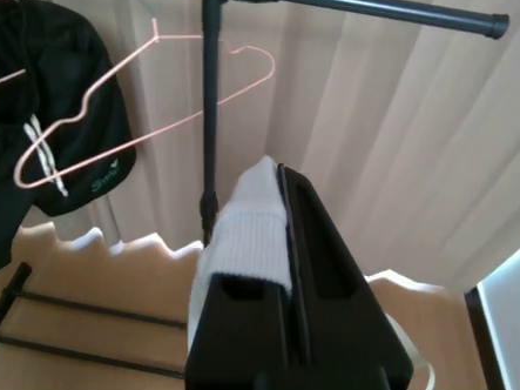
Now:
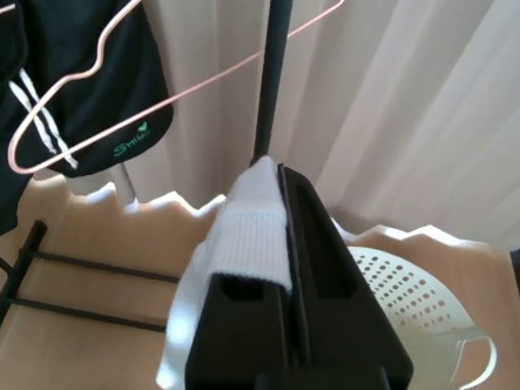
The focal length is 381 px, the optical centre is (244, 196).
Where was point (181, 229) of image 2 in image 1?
[160, 270]
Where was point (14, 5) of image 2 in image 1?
[25, 69]
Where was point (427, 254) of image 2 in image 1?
[389, 298]
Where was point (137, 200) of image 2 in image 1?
[122, 240]
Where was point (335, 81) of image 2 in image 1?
[289, 137]
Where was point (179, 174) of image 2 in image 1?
[159, 215]
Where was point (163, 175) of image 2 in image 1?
[146, 216]
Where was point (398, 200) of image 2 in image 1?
[356, 244]
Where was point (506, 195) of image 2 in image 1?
[449, 238]
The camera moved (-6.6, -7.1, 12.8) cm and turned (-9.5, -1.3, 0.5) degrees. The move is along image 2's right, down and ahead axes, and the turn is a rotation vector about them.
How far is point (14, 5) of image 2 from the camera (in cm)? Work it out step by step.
Same point in image 1: (25, 69)
Lens distortion: small
With the camera's turn undone = (25, 69) rotated by (9.5, 1.3, -0.5) degrees = (20, -2)
Shift in y = -2 − 5 = -7 px, too small to triangulate
Estimated depth ≈ 46.9 cm
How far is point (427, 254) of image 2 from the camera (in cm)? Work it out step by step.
Same point in image 1: (389, 298)
Lens distortion: small
With the camera's turn undone = (389, 298) rotated by (9.5, 1.3, -0.5) degrees = (395, 232)
Shift in x = 395 − 427 = -32 px
Pixels from centre = 395 − 244 = 151 px
Depth = (focal length × move right − pixels from centre × move ahead) / shift = (381 × (-6.6) − 151 × 12.8) / (-32) = (-2514.6 − 1932.8) / (-32) = -4447.4 / (-32) = 139.0 cm
